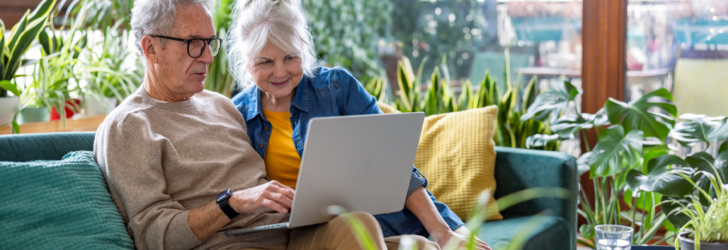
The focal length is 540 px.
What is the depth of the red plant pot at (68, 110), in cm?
220.7
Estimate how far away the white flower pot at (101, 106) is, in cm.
228.3
